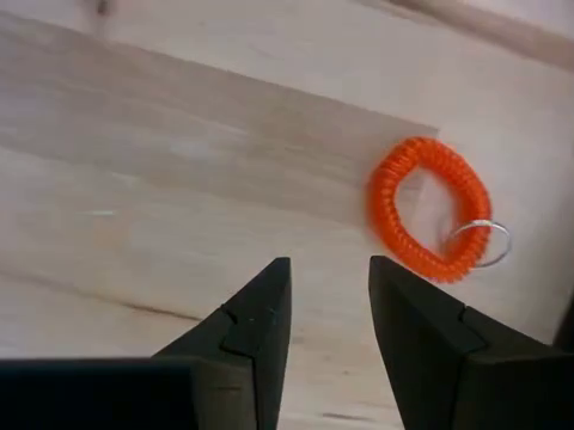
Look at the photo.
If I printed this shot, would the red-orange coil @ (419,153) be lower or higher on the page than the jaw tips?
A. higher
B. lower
A. higher
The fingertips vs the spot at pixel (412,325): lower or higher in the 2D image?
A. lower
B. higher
B. higher
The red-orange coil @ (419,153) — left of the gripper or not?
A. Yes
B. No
B. No
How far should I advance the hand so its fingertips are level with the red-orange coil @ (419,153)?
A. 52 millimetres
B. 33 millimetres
A. 52 millimetres
